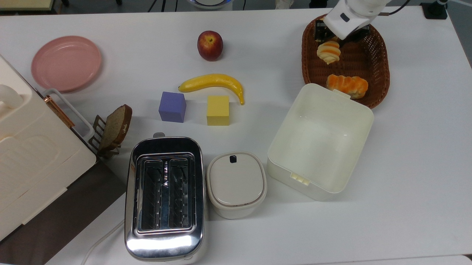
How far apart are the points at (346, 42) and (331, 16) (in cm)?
19.1
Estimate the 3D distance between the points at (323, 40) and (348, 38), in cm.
6.2
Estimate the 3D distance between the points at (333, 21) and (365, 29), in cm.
16.5
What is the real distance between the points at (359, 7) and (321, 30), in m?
0.157
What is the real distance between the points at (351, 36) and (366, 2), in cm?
22.4
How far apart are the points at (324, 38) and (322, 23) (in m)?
0.053
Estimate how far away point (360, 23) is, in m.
0.703
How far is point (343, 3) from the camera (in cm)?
70.6
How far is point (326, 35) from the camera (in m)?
0.856
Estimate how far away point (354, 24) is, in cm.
70.5
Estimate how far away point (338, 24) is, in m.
0.709
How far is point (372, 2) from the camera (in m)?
0.645
